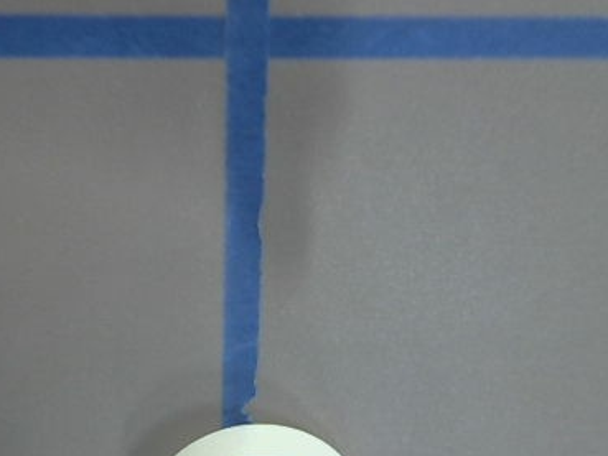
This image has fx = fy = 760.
1. Give me the depth of the spot at (463, 269). [centimeters]
Approx. 21.2 cm.
2. What's the straight distance from the spot at (506, 203) over to the spot at (463, 269), in centimeters?
Approx. 2.1 cm.
3. Which is nearest the camera out of the spot at (493, 333) and the spot at (65, 127)?
The spot at (65, 127).
4. Measure the spot at (65, 127) to the spot at (493, 333), straight line. [centimeters]
Approx. 12.9 cm.
5. Could you tell me how far apart the spot at (168, 254) and the spot at (206, 428) really are, in centimeters?
Approx. 5.6 cm.
6. Has the spot at (506, 203) got more than 30 cm of space between it and the camera? (yes/no)
No.
7. What depth would a depth sensor at the camera report for the spot at (168, 254), in centimeters?
Approx. 19.8 cm.
